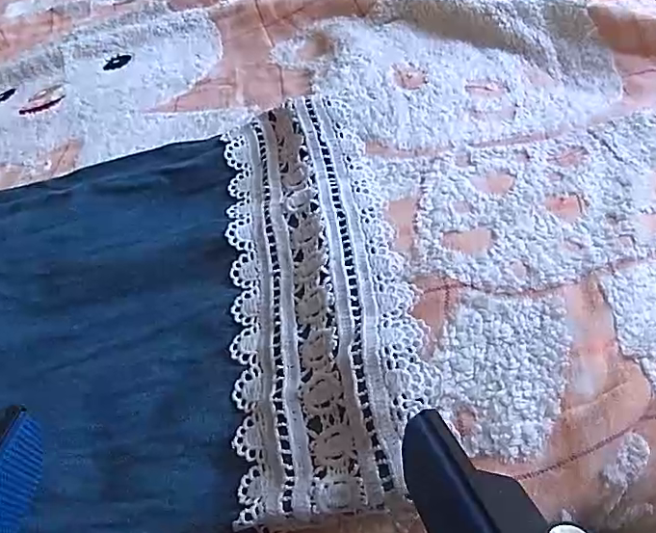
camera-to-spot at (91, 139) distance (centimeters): 37.5
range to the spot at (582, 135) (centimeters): 30.1
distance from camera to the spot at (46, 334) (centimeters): 24.2
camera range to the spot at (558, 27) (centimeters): 36.6
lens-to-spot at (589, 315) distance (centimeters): 21.2
